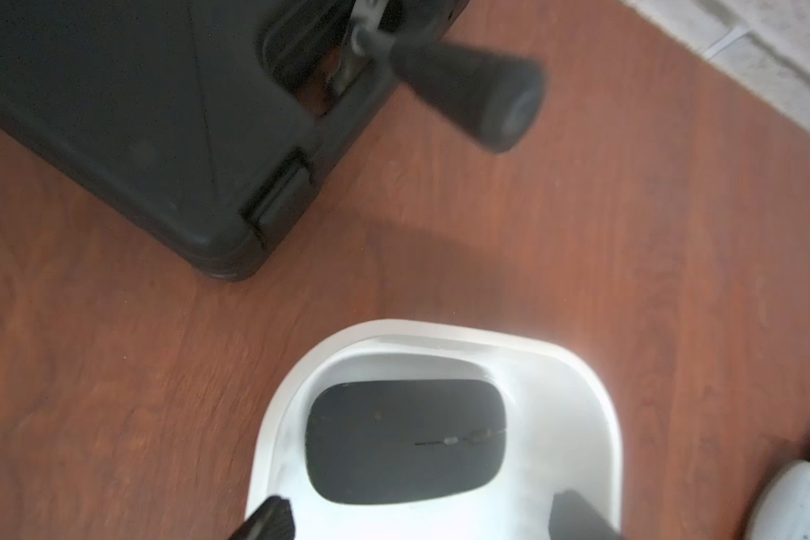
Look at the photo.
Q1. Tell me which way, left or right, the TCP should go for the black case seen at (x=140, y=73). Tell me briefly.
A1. Left!

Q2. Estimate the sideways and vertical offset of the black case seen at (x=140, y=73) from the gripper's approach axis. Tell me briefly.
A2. Move the gripper 95mm left and 98mm up.

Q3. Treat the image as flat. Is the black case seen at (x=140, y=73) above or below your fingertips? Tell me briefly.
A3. In the image, the black case seen at (x=140, y=73) is above the fingertips.

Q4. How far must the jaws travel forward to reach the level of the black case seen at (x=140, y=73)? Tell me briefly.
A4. The black case seen at (x=140, y=73): 77mm.

